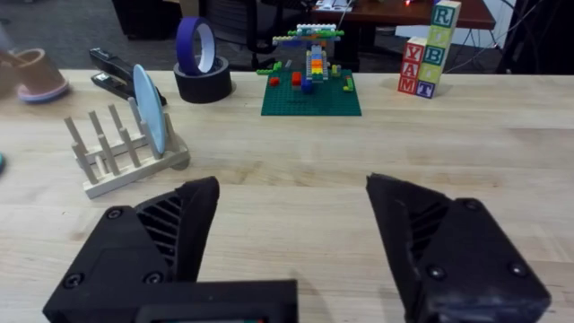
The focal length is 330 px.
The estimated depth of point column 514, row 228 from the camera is 0.349 meters.
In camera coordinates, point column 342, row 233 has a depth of 0.348 meters.
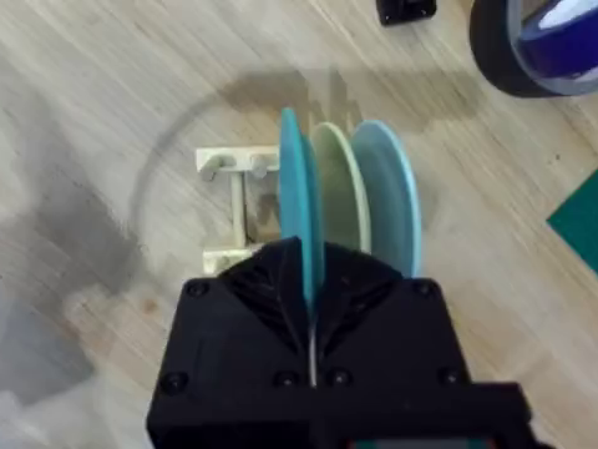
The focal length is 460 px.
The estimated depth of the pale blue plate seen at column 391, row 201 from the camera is 0.218 meters.
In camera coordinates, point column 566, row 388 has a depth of 0.368 meters.
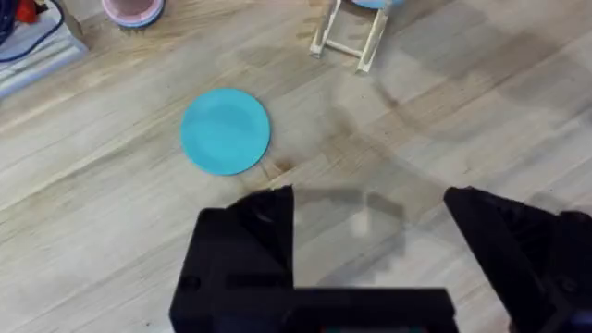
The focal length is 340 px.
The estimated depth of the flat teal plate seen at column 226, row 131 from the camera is 0.437 meters.
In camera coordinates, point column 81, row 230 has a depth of 0.417 meters.
